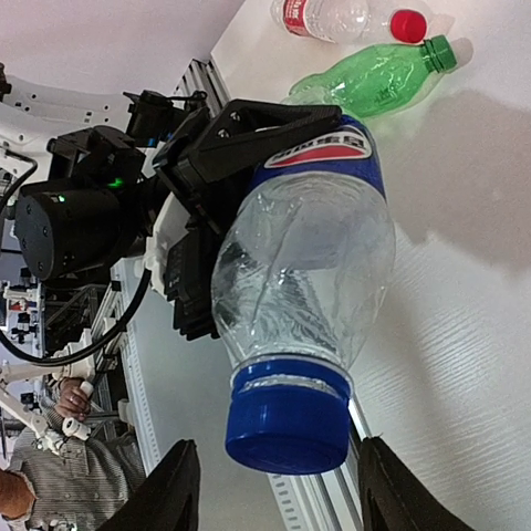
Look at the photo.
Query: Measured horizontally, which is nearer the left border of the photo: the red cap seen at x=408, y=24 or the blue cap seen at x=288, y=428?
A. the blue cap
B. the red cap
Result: A.
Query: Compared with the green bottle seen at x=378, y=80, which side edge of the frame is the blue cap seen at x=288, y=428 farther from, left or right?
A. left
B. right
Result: B.
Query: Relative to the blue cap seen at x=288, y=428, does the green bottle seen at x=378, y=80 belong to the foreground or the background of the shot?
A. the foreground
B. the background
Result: B.
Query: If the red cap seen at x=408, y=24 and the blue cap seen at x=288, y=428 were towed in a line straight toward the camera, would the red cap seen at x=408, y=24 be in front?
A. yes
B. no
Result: B.
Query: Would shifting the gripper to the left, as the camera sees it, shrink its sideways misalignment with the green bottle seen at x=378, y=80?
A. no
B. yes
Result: A.
